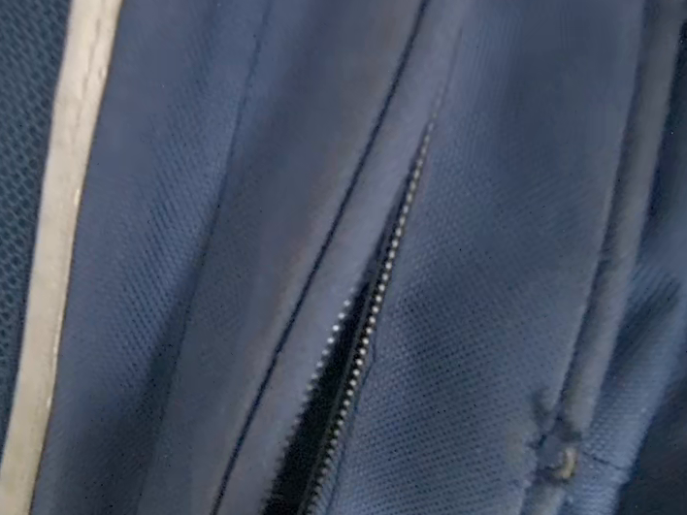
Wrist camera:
The surface at (78, 484) has a depth from the camera of 0.10 meters.
The surface at (231, 501) has a depth from the camera of 0.09 meters.
The surface at (155, 328) has a depth from the camera of 0.10 meters.
